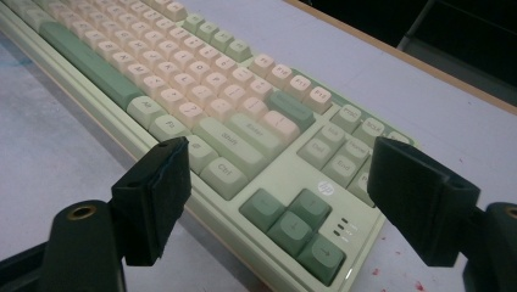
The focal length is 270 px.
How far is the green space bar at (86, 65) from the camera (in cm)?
19.6
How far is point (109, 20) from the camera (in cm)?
23.2
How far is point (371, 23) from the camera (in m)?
1.558
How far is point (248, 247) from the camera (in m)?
0.131
